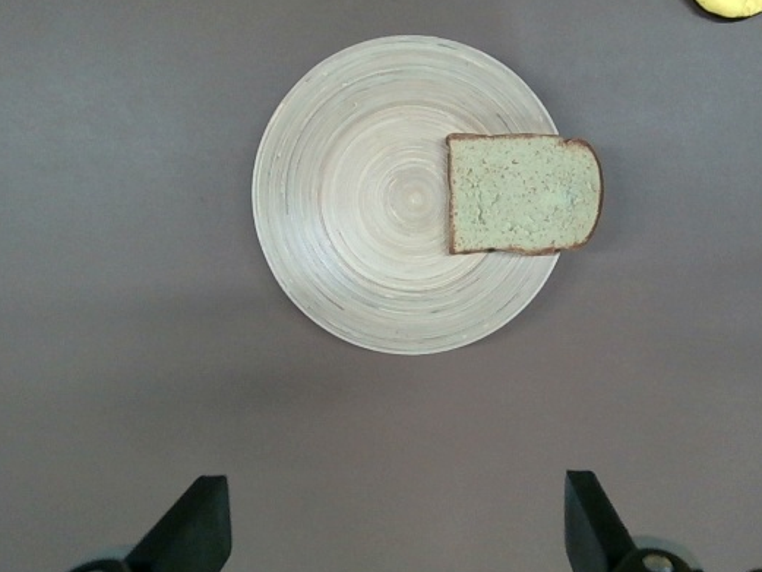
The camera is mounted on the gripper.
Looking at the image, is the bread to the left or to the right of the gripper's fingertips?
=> right
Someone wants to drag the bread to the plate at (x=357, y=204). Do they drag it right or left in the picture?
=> left
